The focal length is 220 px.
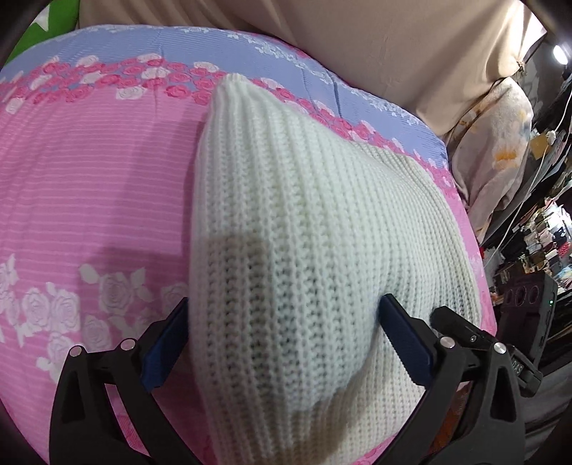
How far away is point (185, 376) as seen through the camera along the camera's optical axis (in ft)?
0.296

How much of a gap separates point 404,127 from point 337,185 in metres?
0.522

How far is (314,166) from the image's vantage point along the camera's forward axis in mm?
106

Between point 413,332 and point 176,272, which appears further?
point 176,272

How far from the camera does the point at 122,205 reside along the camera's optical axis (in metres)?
0.112

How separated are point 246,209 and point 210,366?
68 mm

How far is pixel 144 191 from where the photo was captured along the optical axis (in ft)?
0.406

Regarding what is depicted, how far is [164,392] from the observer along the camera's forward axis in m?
0.080

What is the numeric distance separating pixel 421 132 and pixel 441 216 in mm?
486

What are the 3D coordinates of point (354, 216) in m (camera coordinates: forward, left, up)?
(0.106, -0.035, 0.008)

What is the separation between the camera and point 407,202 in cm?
14.5

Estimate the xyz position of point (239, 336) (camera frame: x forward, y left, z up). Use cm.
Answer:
(7.6, 1.7, -3.9)

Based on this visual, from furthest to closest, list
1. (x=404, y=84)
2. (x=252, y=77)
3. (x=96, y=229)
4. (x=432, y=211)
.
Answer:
(x=404, y=84) → (x=252, y=77) → (x=432, y=211) → (x=96, y=229)

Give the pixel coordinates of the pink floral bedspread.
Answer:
(89, 186)

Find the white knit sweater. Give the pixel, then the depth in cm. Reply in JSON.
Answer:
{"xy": [307, 229], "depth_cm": 9.2}

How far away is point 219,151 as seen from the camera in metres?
0.107

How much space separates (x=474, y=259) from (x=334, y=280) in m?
0.529

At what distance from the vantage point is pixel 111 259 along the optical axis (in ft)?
0.318

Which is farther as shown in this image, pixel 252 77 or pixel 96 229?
pixel 252 77
